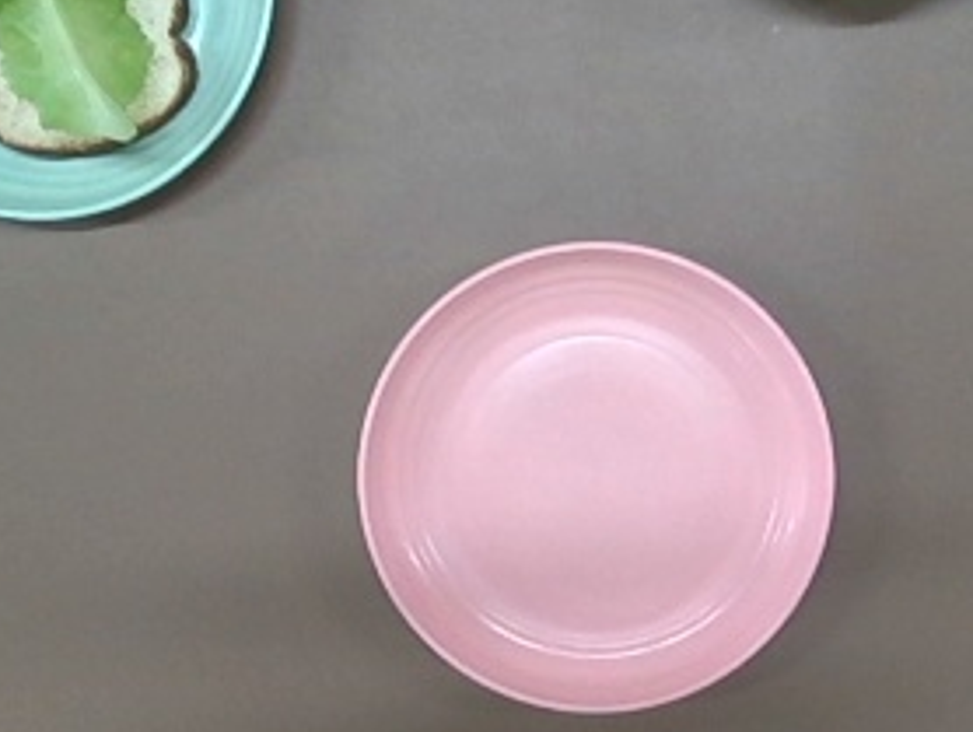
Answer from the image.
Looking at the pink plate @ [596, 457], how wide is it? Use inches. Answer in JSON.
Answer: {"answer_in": 7.8}
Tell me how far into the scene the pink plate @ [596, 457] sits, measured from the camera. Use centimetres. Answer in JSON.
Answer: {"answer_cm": 58.5}
